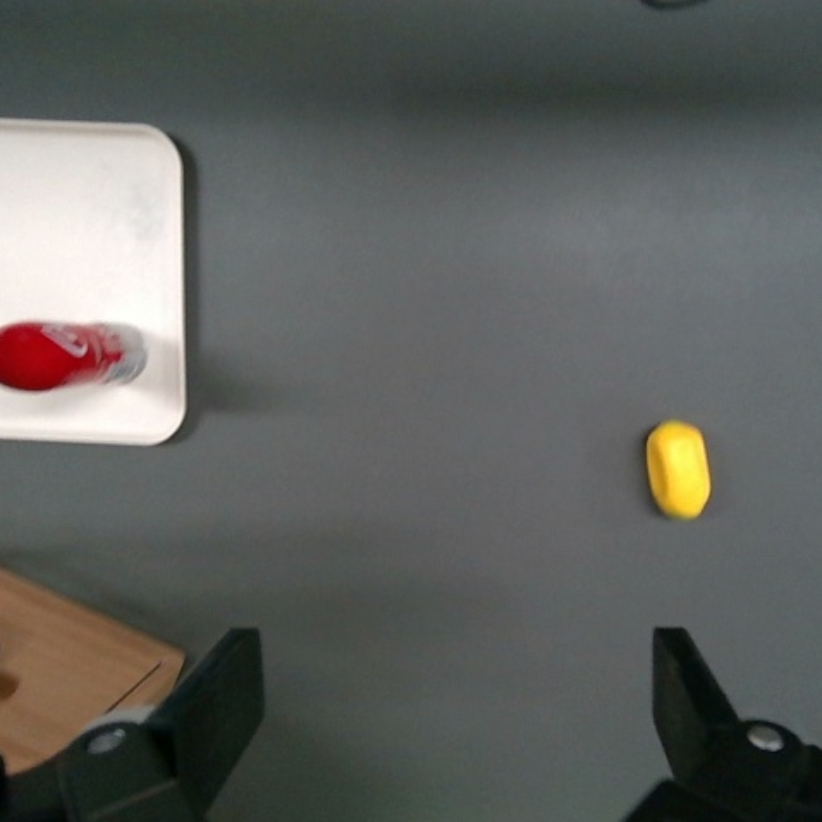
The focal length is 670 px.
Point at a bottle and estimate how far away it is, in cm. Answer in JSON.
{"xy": [30, 353], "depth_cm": 43.6}
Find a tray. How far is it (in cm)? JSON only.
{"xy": [57, 224], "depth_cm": 55.9}
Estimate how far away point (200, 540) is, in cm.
59.0
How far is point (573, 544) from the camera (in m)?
0.59
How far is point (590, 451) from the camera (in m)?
0.58
